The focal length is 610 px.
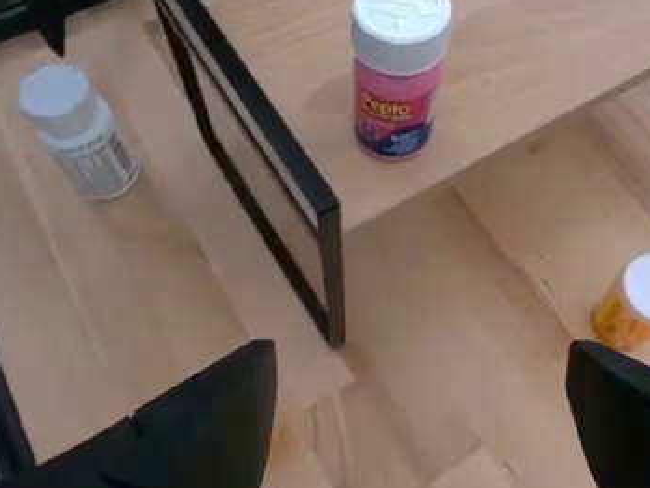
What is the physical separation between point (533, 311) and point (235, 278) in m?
0.21

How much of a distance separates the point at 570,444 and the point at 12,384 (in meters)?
0.36

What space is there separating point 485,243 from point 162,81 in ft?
0.98

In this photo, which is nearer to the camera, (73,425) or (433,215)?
(73,425)

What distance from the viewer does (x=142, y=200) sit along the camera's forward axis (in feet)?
1.53

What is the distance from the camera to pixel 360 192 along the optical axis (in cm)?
28.6

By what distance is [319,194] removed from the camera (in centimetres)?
24.7

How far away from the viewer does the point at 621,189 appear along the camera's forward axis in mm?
448

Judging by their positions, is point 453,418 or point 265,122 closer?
point 265,122

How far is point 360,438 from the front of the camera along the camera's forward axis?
0.38 m

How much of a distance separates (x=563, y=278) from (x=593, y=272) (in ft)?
0.07

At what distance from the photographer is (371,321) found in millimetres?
411

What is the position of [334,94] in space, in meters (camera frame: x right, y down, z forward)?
(0.005, -0.077, 0.313)

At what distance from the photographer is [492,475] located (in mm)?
360

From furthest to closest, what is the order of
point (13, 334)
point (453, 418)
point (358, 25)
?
1. point (13, 334)
2. point (453, 418)
3. point (358, 25)

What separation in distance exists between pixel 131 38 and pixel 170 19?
24.1cm

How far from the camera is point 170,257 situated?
1.448 feet

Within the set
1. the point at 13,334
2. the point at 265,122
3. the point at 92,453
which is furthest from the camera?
the point at 13,334

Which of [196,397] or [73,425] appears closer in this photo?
[196,397]

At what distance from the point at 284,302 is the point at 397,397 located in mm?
101

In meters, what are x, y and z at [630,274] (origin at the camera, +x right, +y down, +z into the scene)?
(0.182, 0.018, 0.345)

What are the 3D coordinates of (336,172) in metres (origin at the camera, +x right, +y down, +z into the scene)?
(0.006, -0.034, 0.291)

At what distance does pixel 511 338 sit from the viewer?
0.40 metres
